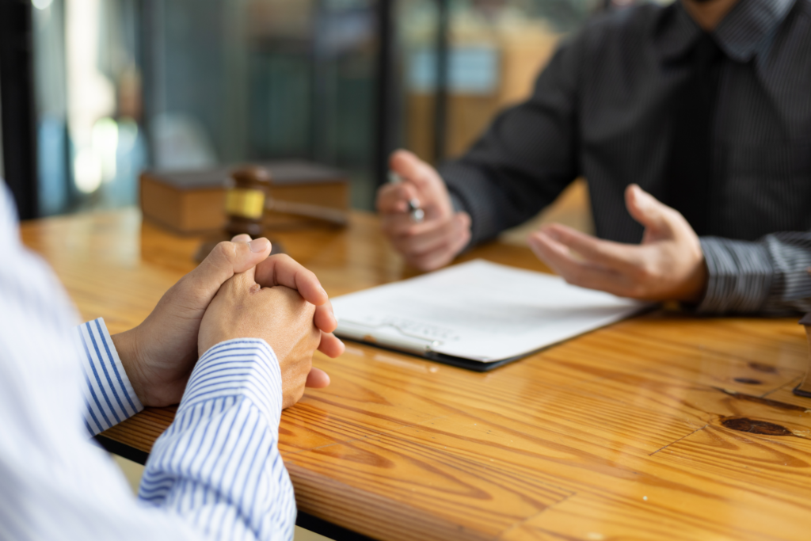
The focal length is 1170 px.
(1) Find the depth of the white paper. In inches, please.
Solution: about 40.9 in
(2) How far is the white paper seen at column 478, row 310 from the pen seen at column 411, row 203? In inches, please.
Solution: about 8.4 in
(3) For this image, determine the depth of the pen seen at column 411, row 203. In inches, please.
Solution: about 47.8 in
(4) I'm wondering how far the surface at column 802, row 182 is from the blue striped shirt cuff seen at column 104, row 379. In inches, please.
Solution: about 31.9 in
(5) What is the direct line distance between the surface at column 341, row 415 and the surface at column 155, row 349? In inches, please.
Solution: about 5.5 in
(6) If I'm looking through this camera, how far away is the blue striped shirt cuff seen at column 104, row 379? In inches, please.
Solution: about 32.6 in
(7) How far away from the viewer does the surface at column 802, row 182 sit? In inches, please.
Solution: about 50.5 in
(8) The surface at column 580, row 114 or the surface at column 341, row 415: which one is farther away from the camera?
Solution: the surface at column 580, row 114
